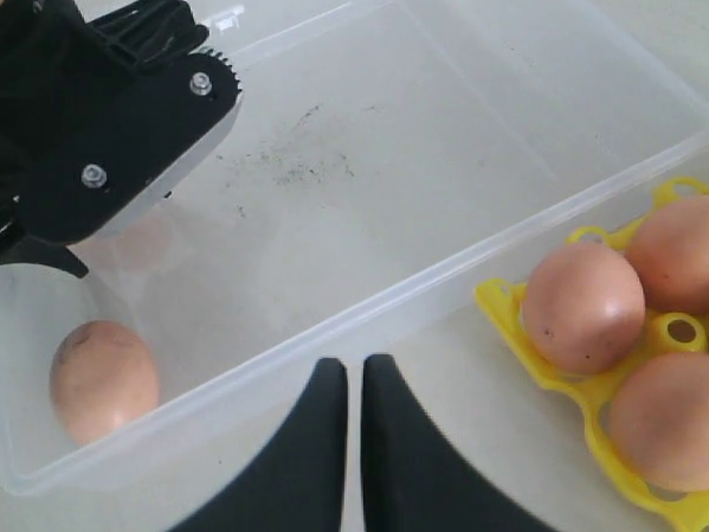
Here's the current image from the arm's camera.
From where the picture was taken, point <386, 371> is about 11.1 centimeters away.
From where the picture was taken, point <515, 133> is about 34.1 centimeters away.
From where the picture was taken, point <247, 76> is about 39.2 centimeters away.
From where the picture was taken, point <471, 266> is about 27.9 centimeters away.
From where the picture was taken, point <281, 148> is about 35.6 centimeters away.
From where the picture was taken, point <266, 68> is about 39.3 centimeters away.
